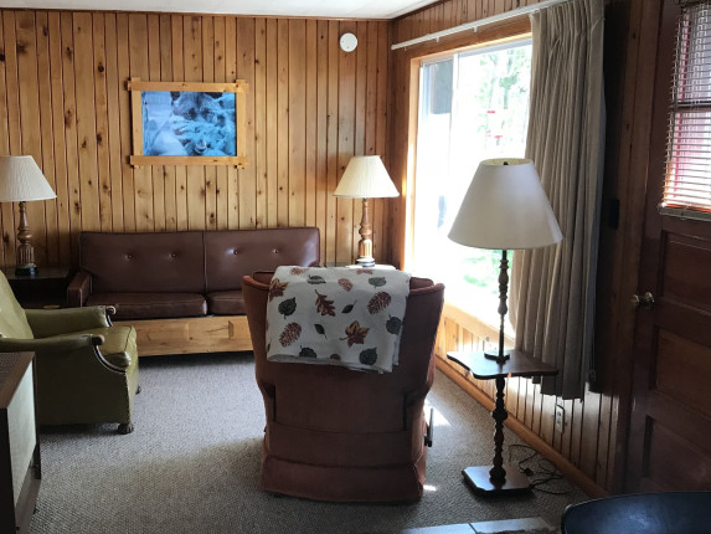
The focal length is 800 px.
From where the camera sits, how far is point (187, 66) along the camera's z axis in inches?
220

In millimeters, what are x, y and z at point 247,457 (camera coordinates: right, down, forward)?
(-510, 900, 3754)

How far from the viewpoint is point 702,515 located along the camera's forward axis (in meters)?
1.71

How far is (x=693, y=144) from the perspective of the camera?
2.84m

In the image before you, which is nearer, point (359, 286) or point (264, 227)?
point (359, 286)

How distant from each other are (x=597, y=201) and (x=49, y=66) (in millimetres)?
3827

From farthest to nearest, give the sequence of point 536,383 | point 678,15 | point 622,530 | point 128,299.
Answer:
1. point 128,299
2. point 536,383
3. point 678,15
4. point 622,530

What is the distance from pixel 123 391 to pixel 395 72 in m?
3.20

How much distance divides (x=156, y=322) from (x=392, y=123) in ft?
7.62

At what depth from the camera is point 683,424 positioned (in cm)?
296

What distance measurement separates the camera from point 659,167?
3.00m

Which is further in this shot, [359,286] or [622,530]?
[359,286]

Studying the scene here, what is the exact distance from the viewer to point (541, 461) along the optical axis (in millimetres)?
3833

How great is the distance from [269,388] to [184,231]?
8.55 ft

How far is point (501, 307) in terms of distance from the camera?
11.1ft

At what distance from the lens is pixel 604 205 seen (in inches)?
132

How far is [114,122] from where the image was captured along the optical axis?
552 centimetres

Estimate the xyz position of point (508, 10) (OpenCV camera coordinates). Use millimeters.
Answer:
(782, -1318, 4204)

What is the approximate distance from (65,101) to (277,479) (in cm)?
334

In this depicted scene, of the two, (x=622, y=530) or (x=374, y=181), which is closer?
(x=622, y=530)

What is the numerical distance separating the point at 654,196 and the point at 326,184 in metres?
3.27

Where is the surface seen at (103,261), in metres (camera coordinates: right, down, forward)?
(-1.71, -0.04, 5.35)

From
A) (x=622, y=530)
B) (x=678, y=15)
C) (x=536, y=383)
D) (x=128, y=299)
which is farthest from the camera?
(x=128, y=299)
